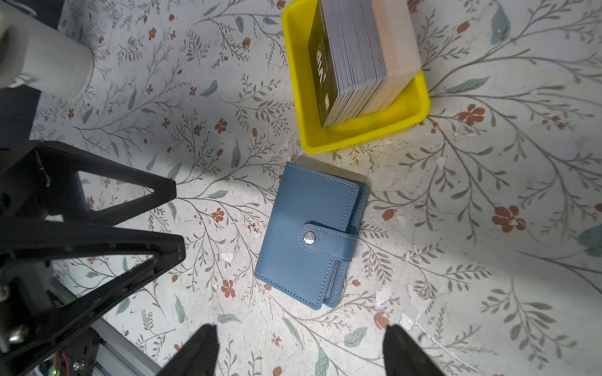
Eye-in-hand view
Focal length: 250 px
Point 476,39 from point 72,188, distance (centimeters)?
30.5 centimeters.
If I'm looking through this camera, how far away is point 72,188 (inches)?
6.3 inches.
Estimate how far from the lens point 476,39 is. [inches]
7.8 inches.
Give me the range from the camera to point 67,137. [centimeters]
42.6 centimeters.
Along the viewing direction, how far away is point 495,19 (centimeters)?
19.4 centimeters.
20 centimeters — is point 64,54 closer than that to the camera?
No.
